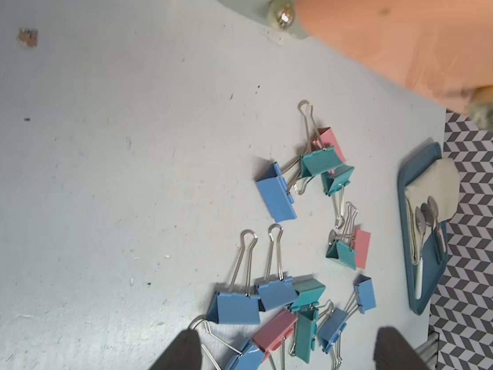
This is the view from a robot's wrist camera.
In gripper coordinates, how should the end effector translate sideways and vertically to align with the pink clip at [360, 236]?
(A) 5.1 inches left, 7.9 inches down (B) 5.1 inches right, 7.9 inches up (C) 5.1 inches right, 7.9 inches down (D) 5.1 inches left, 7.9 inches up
C

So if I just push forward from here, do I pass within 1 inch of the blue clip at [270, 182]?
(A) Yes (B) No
B

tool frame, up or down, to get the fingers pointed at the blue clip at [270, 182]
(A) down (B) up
A

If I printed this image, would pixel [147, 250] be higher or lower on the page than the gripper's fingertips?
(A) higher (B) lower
A

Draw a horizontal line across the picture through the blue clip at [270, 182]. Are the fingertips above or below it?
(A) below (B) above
A

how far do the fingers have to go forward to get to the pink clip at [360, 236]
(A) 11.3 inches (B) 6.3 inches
A

